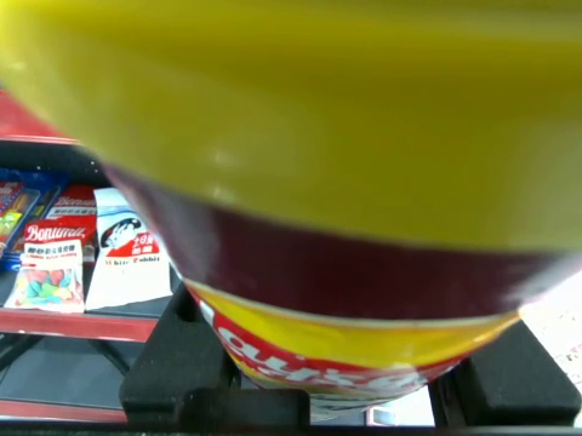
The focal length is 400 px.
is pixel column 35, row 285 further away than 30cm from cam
yes
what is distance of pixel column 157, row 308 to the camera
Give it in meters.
0.642
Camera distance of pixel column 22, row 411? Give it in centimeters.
91.9
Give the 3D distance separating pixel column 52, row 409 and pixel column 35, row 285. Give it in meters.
0.440
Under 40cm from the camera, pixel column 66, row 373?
no
